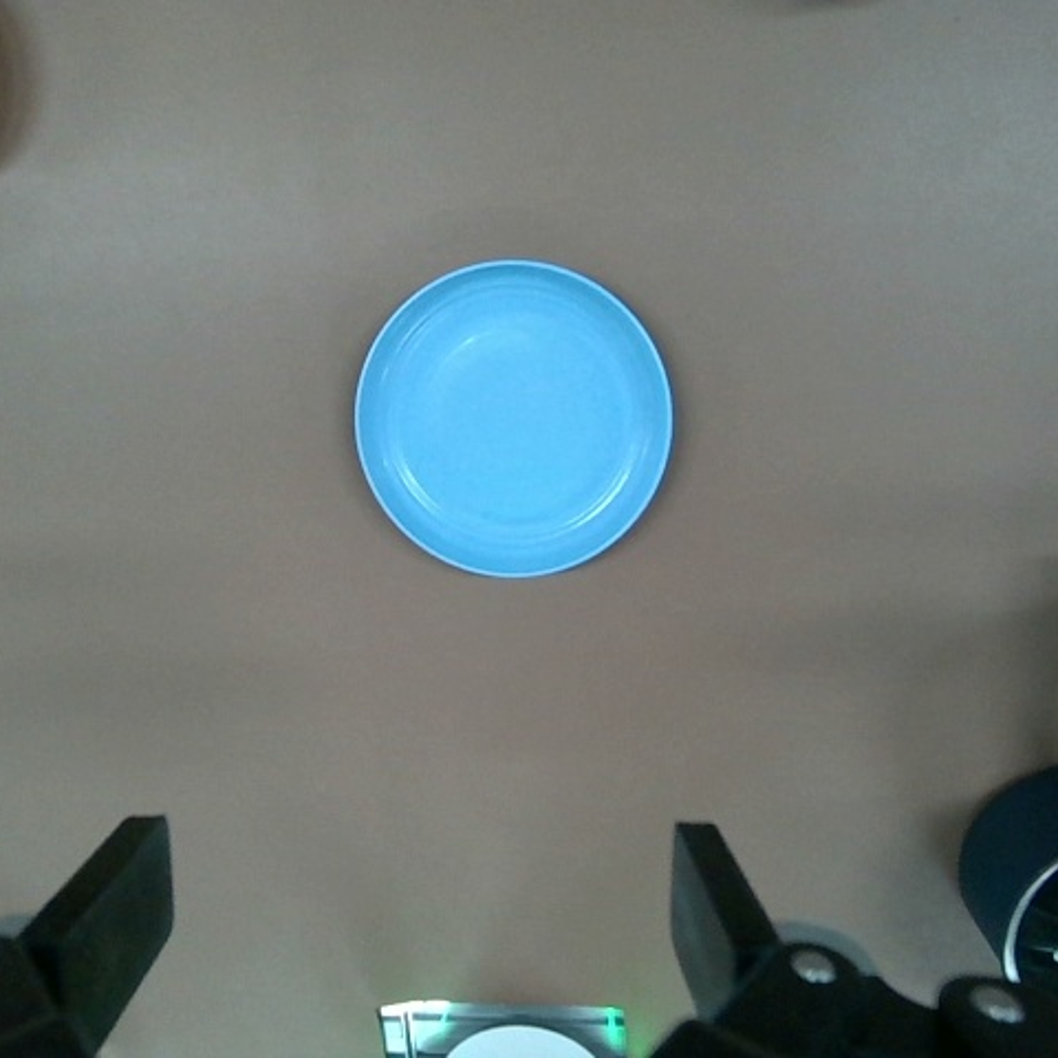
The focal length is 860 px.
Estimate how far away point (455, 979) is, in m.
0.675
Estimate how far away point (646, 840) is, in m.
0.629
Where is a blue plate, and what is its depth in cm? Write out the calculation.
Position in the image: (512, 424)
Edges: (355, 418), (671, 418)
Span in the image = 671 - 355 = 316 px
Real span ~ 20.1 cm
Distance = focal length * real span / span in the image = 860 * 20.1 / 316 = 54.7 cm
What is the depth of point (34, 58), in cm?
53.1
